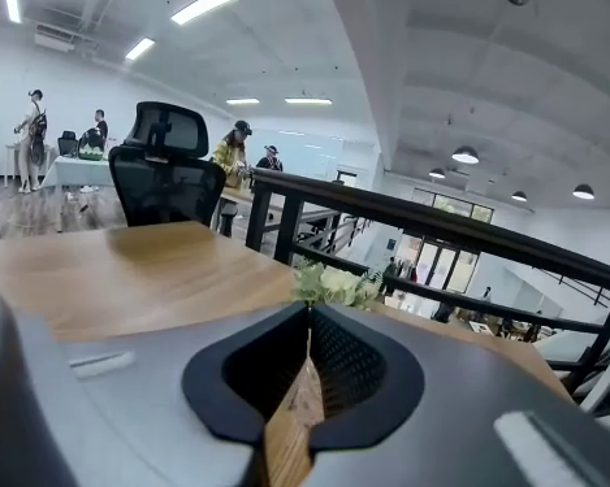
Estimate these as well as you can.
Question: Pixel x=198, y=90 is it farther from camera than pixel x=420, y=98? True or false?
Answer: True.

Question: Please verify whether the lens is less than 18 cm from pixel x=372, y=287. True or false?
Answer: False.

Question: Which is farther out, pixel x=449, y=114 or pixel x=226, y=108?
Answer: Pixel x=226, y=108.

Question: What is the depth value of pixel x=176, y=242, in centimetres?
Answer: 57 cm.

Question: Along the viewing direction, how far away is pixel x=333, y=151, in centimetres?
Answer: 465 cm.

